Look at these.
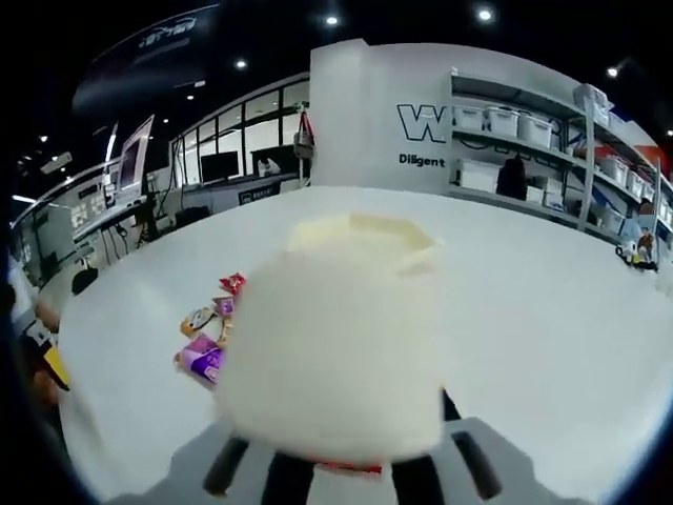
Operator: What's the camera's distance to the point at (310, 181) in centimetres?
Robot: 264
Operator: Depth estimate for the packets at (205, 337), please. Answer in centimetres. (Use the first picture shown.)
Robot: 16
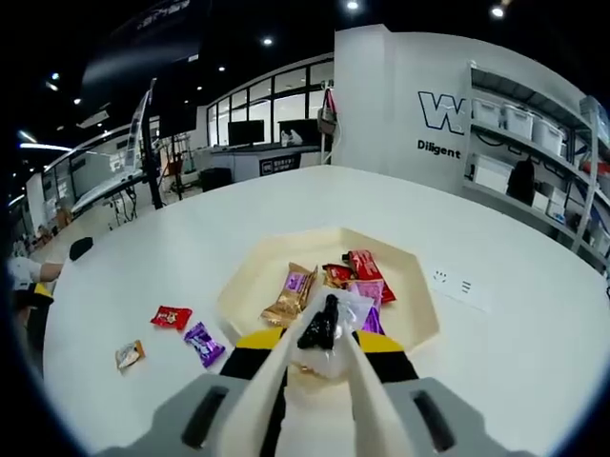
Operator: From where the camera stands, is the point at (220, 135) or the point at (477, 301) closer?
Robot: point at (477, 301)
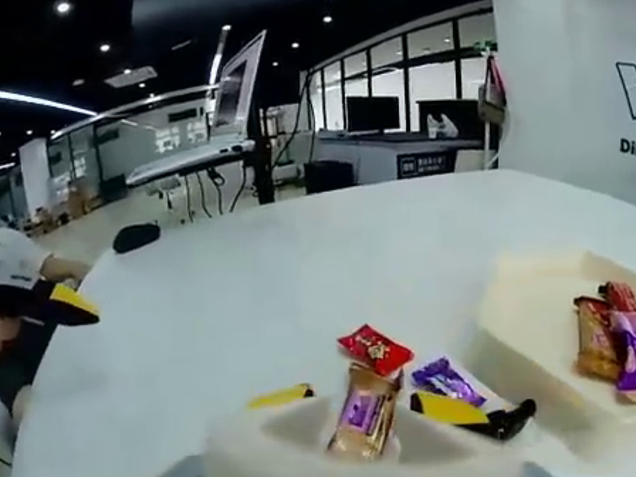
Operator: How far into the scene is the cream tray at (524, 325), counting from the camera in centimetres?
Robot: 18
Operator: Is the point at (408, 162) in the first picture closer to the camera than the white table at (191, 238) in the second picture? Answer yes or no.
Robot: No.
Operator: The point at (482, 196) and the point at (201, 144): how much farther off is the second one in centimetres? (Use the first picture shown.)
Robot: 213
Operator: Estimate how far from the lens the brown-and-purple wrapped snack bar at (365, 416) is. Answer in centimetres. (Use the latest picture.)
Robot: 13
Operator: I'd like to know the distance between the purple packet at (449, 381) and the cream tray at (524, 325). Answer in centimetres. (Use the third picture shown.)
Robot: 9
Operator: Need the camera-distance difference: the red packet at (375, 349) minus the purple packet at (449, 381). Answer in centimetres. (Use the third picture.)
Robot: 4
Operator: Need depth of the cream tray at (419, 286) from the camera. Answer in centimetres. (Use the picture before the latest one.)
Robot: 18
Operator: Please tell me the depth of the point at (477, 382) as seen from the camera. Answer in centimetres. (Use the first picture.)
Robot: 13
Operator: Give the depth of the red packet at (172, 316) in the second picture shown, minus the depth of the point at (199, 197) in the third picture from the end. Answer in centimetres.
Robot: -189
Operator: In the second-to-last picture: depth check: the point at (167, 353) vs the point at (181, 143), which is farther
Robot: point at (181, 143)
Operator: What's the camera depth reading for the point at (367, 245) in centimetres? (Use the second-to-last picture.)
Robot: 25
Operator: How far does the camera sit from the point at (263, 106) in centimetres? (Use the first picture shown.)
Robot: 305
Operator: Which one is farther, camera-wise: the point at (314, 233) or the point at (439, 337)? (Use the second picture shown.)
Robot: point at (314, 233)
